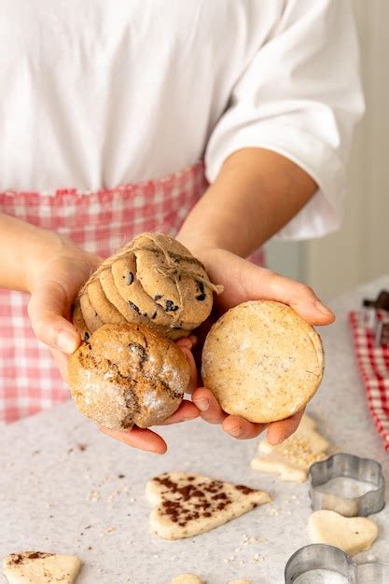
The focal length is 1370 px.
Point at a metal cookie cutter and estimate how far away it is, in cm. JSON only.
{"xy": [353, 472], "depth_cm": 93.5}
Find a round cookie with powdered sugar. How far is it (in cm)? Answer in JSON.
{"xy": [128, 377], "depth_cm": 81.1}
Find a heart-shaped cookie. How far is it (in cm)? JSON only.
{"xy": [196, 504], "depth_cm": 90.4}
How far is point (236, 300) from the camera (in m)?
0.91
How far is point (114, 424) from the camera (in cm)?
81.7
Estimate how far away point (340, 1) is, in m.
1.09
